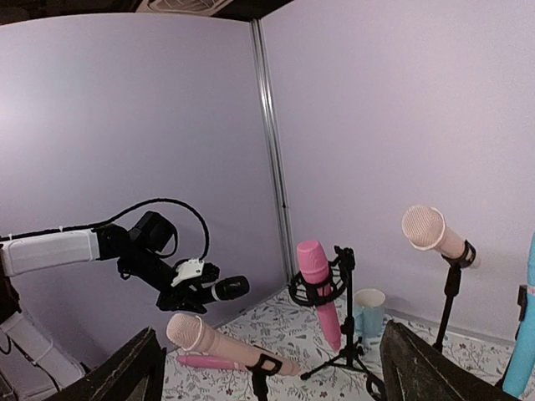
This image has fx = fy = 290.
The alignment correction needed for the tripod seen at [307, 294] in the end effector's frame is 6.1 cm to the right and 23.1 cm down.
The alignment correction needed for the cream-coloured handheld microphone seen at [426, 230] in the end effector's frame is 16.7 cm to the right and 5.7 cm down.
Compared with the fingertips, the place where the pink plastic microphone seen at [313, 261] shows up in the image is higher.
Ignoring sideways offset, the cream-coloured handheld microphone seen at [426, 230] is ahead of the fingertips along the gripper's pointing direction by 16.6 cm.
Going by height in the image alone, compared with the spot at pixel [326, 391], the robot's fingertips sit higher.
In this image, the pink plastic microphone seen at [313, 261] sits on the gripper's right.
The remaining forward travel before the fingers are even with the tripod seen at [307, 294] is 26.2 cm.
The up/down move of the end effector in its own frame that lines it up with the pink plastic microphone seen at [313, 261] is 16.4 cm down.
